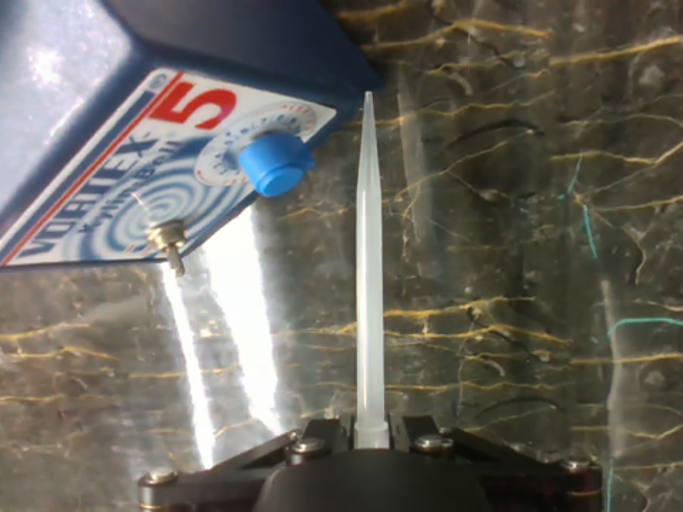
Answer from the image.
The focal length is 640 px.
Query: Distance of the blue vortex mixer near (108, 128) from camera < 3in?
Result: no
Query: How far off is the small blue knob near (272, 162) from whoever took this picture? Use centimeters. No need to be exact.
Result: 23
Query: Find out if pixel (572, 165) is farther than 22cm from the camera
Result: yes
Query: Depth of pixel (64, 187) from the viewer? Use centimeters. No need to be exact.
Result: 20
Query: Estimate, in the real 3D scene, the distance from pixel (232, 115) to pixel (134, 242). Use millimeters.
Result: 79
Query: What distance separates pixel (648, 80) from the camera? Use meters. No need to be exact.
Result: 0.26
